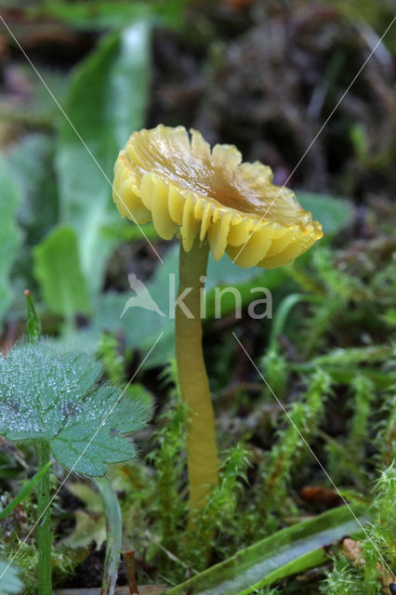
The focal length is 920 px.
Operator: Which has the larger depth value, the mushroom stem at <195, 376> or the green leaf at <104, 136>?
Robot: green leaf
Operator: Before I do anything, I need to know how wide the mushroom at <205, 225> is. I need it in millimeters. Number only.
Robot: 26
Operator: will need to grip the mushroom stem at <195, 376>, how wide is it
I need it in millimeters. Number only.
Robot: 4
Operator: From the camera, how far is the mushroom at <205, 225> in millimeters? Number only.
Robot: 112
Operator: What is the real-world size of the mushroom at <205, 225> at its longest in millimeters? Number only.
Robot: 49
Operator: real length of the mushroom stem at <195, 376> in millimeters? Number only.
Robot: 37
